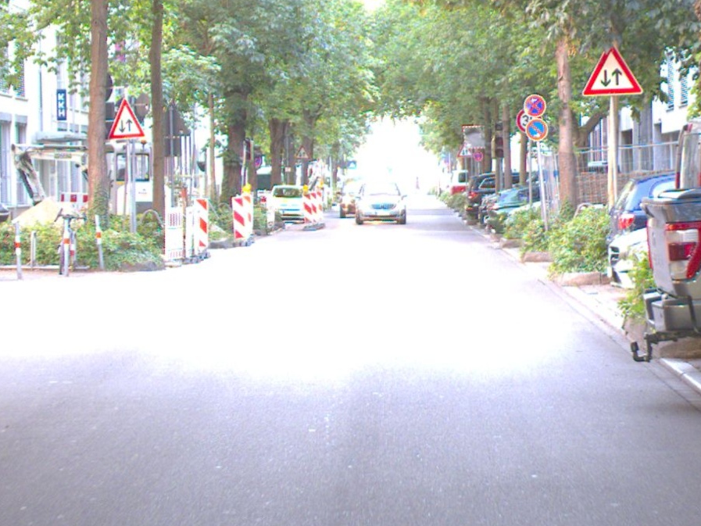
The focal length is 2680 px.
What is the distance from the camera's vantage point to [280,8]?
7231cm

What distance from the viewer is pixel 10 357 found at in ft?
75.4

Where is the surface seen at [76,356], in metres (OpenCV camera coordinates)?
(-2.34, 0.80, 23.10)

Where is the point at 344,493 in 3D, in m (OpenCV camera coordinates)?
(-0.03, 1.10, 12.87)

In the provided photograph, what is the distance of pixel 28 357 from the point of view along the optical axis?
2297cm

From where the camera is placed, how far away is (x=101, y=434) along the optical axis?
631 inches

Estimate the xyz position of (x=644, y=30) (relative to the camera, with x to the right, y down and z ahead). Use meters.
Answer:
(4.19, -3.29, 38.02)

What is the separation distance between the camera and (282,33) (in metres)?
72.4

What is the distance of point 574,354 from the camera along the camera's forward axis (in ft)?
74.7

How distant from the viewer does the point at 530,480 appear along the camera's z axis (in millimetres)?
13420

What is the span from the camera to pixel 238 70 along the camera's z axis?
239 feet

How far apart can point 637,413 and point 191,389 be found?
11.4ft

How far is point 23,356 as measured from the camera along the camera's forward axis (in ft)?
75.9
